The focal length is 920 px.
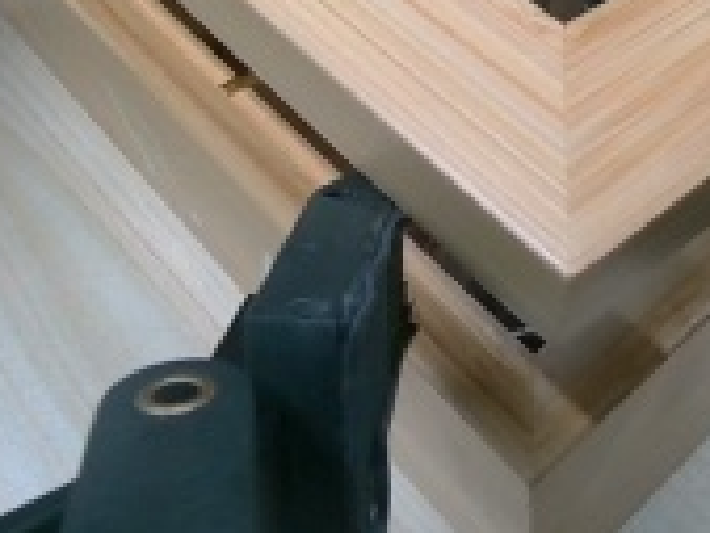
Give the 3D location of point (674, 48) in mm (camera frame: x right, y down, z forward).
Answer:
(32, -22, 87)

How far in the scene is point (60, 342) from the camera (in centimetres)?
22.1

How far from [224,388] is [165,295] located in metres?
0.158

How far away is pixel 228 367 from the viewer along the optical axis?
7.1 centimetres

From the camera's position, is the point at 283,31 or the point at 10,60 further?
the point at 10,60

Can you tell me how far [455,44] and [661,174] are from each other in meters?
0.025

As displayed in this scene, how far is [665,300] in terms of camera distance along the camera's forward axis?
0.102 m

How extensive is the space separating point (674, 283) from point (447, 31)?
3.9cm

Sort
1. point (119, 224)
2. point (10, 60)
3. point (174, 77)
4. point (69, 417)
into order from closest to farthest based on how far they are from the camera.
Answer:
point (174, 77)
point (69, 417)
point (119, 224)
point (10, 60)

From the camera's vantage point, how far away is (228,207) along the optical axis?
17.0cm

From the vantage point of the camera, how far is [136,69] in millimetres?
158

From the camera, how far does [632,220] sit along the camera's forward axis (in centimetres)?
7.6

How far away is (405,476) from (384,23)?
0.119m

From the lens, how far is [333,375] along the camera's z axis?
0.072 metres

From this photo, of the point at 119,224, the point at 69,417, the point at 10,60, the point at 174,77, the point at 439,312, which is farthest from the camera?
the point at 10,60

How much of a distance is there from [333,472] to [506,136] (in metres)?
0.033

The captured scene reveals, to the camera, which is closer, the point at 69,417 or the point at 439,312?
the point at 439,312

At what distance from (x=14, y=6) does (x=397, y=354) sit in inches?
7.88

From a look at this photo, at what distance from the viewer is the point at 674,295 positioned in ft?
0.337

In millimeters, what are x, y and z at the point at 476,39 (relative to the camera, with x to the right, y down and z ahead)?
(12, -23, 89)

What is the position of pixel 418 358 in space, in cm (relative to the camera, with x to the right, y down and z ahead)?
(0.8, 1.1, 10.8)

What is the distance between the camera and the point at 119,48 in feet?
0.530

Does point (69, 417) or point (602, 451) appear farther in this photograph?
point (69, 417)
